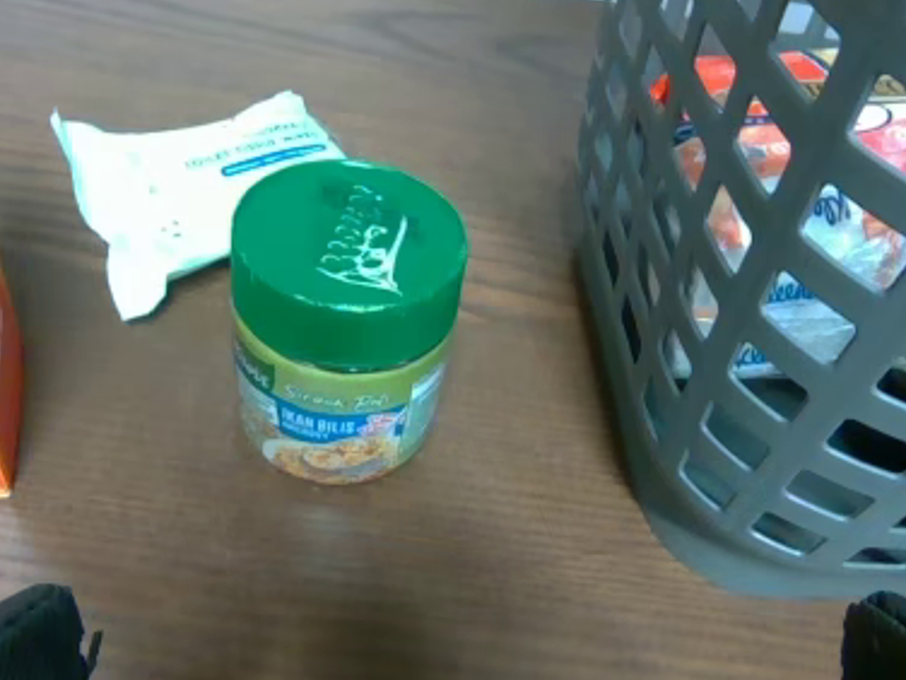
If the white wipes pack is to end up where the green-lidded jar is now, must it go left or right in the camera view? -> Right.
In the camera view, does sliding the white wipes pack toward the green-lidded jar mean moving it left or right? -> Right.
